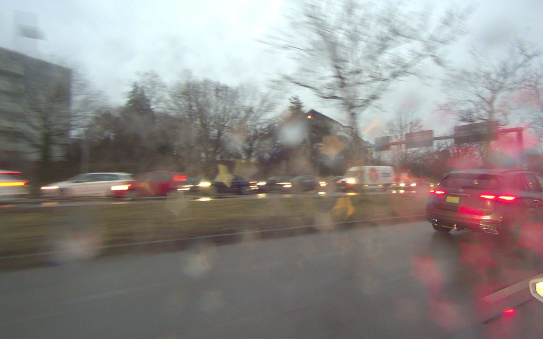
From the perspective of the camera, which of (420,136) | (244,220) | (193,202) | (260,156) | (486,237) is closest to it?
(486,237)

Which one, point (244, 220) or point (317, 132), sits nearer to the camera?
point (244, 220)

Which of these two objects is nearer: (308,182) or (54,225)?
(54,225)

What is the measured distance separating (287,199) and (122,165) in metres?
26.7

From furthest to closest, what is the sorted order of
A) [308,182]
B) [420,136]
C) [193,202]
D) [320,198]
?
[420,136]
[308,182]
[320,198]
[193,202]

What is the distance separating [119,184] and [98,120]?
71.7ft

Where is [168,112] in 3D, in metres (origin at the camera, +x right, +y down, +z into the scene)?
(-12.14, -6.55, 32.11)

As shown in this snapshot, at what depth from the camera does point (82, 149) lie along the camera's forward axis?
29208 millimetres

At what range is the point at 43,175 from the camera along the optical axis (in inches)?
1055

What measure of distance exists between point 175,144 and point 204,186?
19.0 metres

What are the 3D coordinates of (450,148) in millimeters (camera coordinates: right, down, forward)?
(3581, -448, 5624)

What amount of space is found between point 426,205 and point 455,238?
32.3 inches

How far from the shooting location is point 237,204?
453 inches

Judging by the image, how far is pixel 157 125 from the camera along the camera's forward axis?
110 feet

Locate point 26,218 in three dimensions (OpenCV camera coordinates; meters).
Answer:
(-7.03, 1.28, 7.91)

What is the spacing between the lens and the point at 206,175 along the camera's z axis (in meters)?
35.7

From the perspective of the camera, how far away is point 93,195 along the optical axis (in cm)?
1705

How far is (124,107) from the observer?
31.9 metres

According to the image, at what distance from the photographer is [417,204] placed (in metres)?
6.07

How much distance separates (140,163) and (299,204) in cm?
2757

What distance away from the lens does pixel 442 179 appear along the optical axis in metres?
5.78

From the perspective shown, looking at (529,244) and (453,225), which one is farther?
(529,244)

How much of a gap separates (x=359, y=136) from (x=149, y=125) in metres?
23.3
